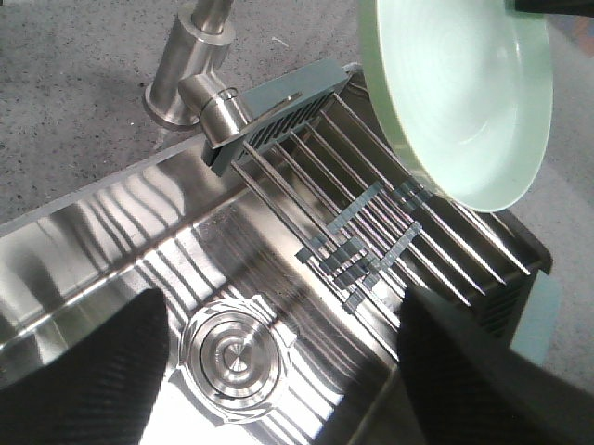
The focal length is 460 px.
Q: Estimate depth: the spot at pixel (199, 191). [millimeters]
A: ~507 millimeters.
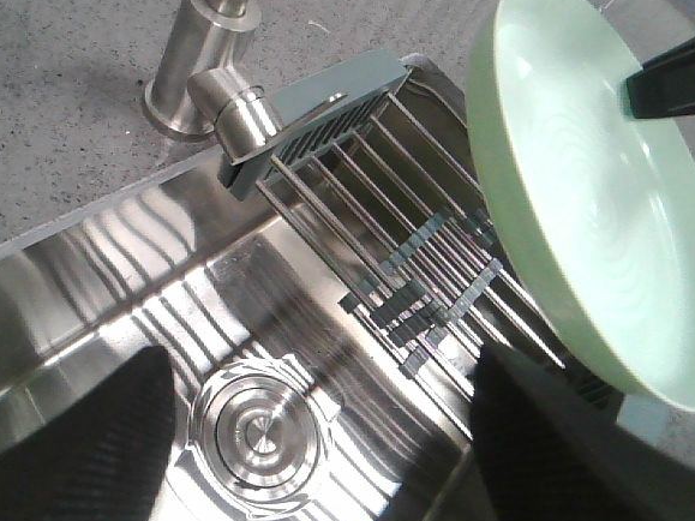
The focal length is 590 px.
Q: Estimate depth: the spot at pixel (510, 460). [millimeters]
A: ~102 millimeters.
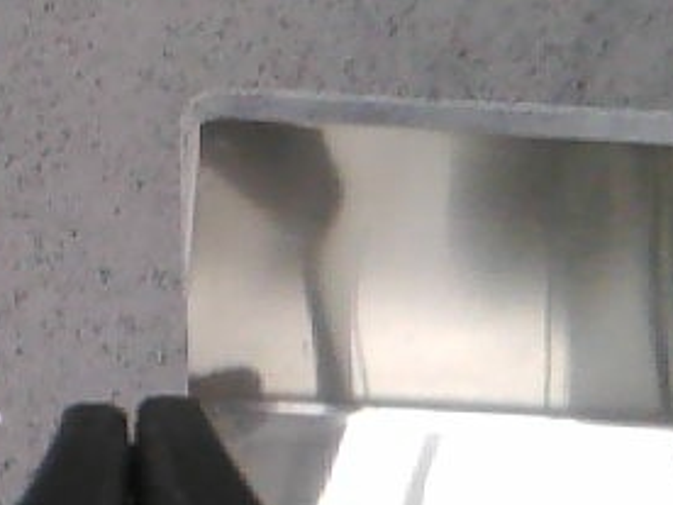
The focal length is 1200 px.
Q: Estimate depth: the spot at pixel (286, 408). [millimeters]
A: ~575 millimeters.
